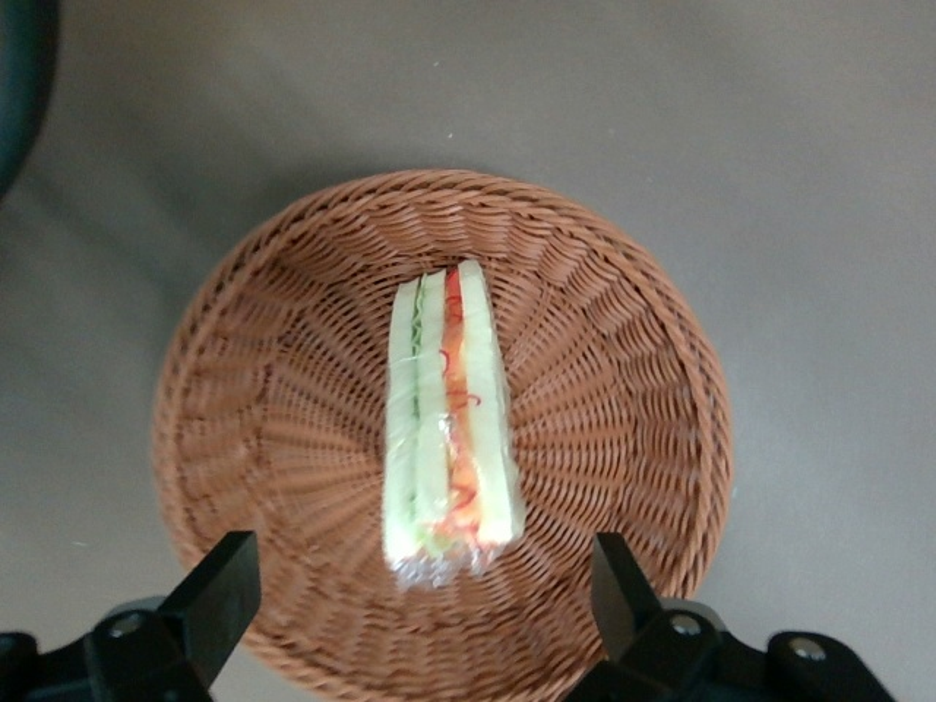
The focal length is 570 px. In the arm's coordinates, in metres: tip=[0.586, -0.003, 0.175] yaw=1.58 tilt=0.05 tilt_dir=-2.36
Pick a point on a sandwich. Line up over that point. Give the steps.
Sandwich: at (446, 426)
Going straight down, the gripper lands at: (444, 475)
Offset right in the picture ~ 0.000 m
Offset up in the picture ~ 0.015 m
Picture right, in the arm's axes = (cos(yaw), sin(yaw)) = (cos(1.58), sin(1.58)) = (-0.009, 1.000)
Picture up, in the arm's axes = (-sin(yaw), cos(yaw)) = (-1.000, -0.009)
Move = offset right * picture right + offset up * picture up = 0.000 * (-0.009, 1.000) + 0.015 * (-1.000, -0.009) = (-0.015, 0.000) m
Goal = tip + move = (0.586, -0.003) + (-0.015, 0.000) = (0.571, -0.003) m
Distance to move = sqrt((-0.015)**2 + 0.000**2) = 0.015 m
Lined up to begin with (within 0.02 m)? 0.015 < 0.02, so yes
